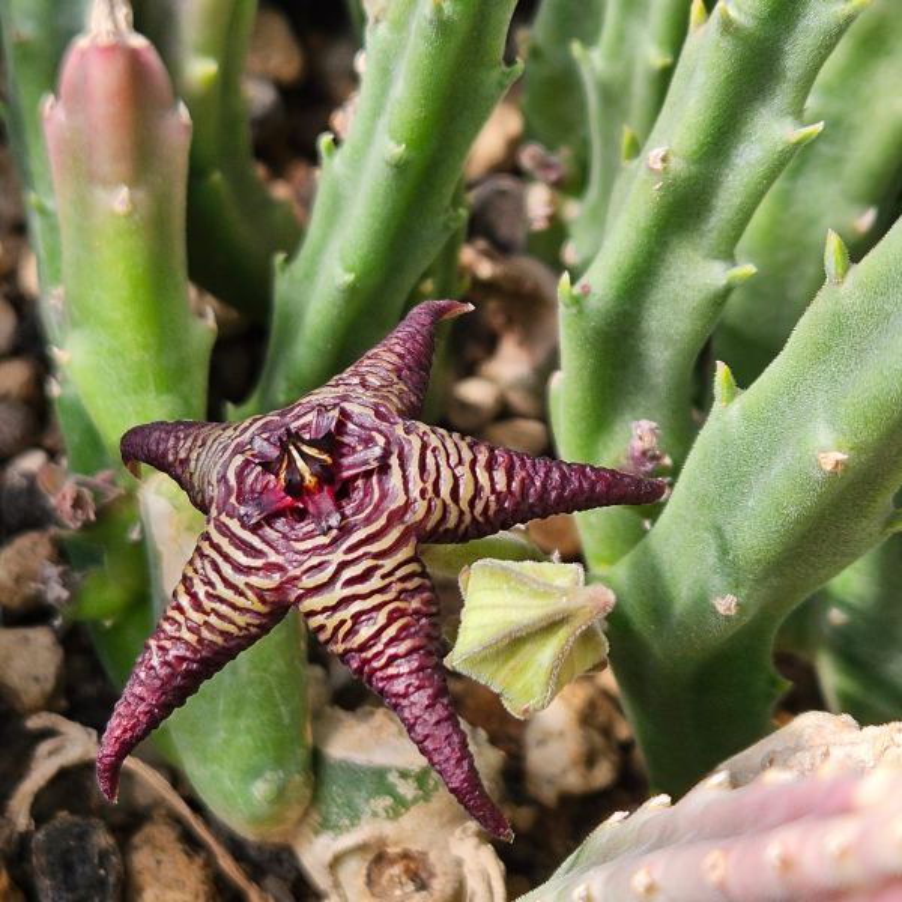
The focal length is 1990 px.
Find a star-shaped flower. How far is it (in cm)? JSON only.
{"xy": [342, 540], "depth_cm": 15.6}
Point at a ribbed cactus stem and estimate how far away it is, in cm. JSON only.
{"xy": [154, 379], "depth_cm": 18.9}
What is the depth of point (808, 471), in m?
0.16
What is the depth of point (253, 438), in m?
0.16
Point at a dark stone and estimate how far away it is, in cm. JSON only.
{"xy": [75, 862], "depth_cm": 18.3}
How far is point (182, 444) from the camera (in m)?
0.17
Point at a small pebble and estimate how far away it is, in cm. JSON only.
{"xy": [573, 743], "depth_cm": 20.2}
